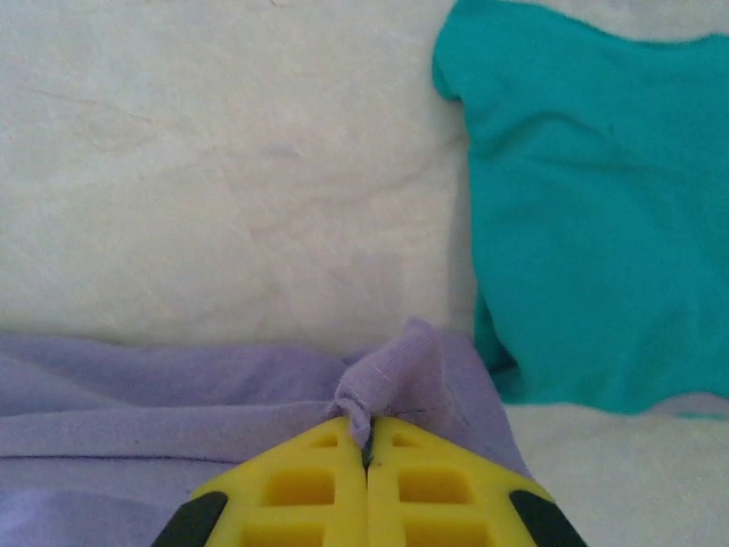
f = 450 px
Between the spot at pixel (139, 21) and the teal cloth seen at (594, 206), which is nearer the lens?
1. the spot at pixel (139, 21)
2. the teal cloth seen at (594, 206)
2
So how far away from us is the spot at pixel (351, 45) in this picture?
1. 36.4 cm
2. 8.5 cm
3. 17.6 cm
3
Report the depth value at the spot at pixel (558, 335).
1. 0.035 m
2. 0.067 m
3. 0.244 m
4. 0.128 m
4
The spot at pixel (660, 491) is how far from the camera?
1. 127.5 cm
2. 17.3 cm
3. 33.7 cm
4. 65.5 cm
2
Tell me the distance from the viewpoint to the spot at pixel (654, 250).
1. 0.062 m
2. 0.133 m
2
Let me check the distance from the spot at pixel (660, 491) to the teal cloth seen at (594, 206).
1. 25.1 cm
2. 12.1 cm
2
